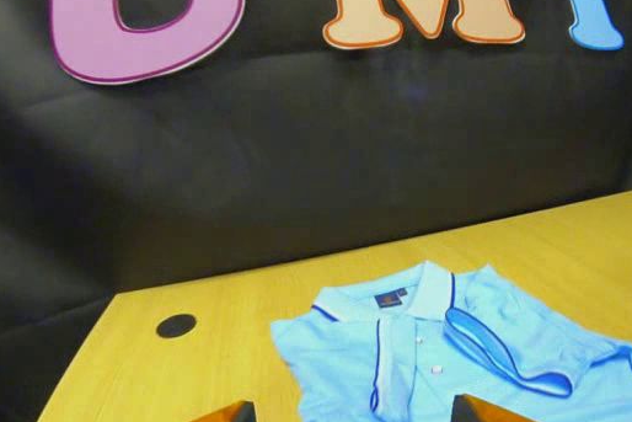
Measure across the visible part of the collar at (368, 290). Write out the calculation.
True size ~ 16.2 cm
Opposite edges: (321, 290), (455, 290)
Apparent size = 455 - 321 = 134 px
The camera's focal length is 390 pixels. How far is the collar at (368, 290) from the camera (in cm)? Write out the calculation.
Depth = focal length * true size / apparent size = 390 * 16.2 / 134 = 47.1 cm
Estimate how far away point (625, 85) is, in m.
0.556
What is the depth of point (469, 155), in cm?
56.9
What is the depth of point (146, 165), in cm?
48.0
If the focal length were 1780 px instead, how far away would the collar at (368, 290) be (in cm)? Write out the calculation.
Depth = focal length * true size / apparent size = 1780 * 16.2 / 134 = 215.2 cm
